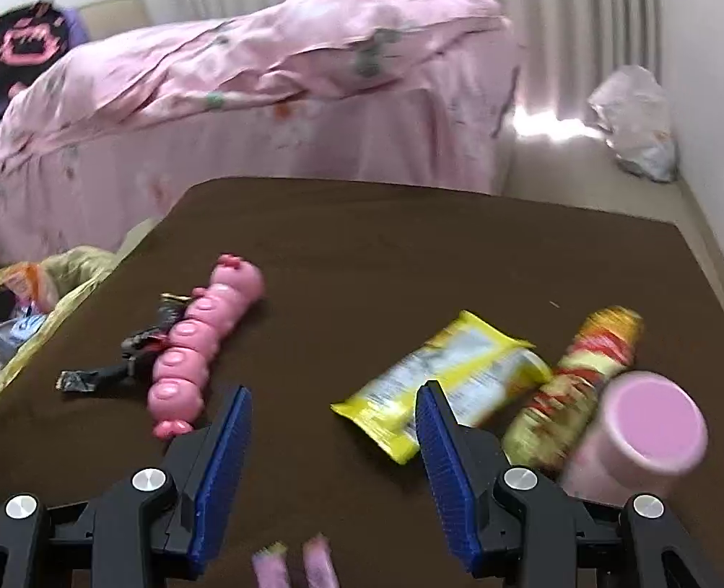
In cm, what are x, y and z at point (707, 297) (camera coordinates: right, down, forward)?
(30.2, 0.5, 30.3)

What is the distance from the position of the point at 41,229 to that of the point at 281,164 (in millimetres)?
897

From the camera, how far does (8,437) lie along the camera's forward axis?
0.220 m

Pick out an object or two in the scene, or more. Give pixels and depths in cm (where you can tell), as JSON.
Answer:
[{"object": "yellow wrapper", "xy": [440, 376]}, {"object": "pink cup", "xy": [642, 433], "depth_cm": 14.6}, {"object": "white plastic bag", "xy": [635, 123], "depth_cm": 139.9}]

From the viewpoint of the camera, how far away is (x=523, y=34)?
5.932 feet

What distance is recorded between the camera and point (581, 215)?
1.344ft

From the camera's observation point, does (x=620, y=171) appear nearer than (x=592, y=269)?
No

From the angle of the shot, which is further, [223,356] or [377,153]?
[377,153]

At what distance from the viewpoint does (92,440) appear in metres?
0.225

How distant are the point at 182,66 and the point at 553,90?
6.241ft

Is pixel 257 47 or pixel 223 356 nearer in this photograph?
pixel 223 356

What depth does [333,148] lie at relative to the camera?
0.552 metres

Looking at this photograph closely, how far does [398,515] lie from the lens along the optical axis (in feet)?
0.638

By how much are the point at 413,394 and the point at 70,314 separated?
0.289 metres

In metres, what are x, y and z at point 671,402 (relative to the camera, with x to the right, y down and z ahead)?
(0.134, 0.047, 0.155)

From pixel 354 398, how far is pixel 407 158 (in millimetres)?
370

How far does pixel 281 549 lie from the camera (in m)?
0.181

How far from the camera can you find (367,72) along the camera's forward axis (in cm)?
45.7
